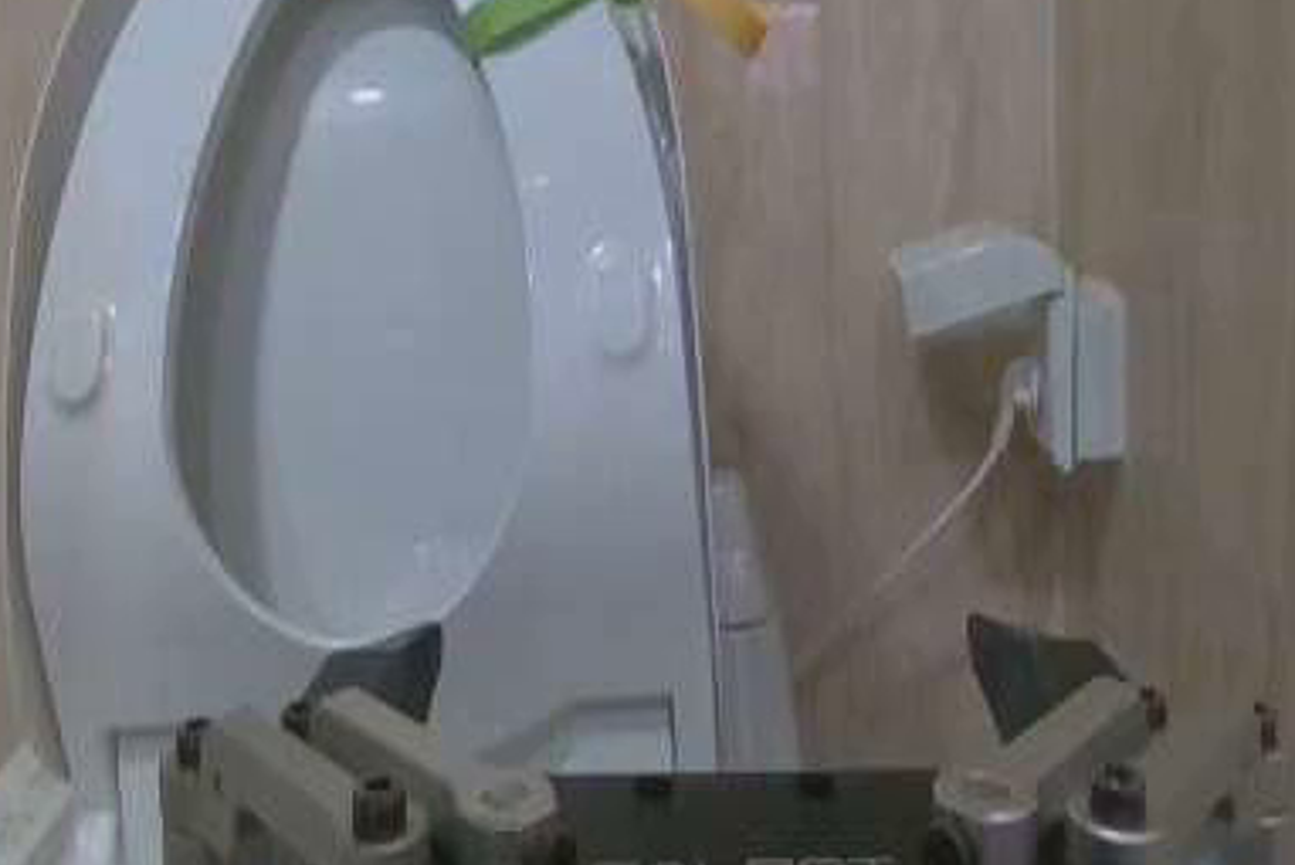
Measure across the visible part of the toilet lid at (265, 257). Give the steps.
Physical size ≈ 36.9 cm
Edge pixels: (16, 271), (682, 234)
Apparent size = √((682 - 16)² + (271 - 234)²) = 667 px
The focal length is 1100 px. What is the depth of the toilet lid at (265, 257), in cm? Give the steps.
Distance from the camera = focal length · physical size / apparent size = 1100 · 36.9 / 667 = 60.9 cm
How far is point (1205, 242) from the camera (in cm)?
64.7
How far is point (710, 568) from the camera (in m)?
0.56
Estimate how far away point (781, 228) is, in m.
0.93
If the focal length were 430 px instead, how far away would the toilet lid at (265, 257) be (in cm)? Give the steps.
Distance from the camera = focal length · physical size / apparent size = 430 · 36.9 / 667 = 23.8 cm
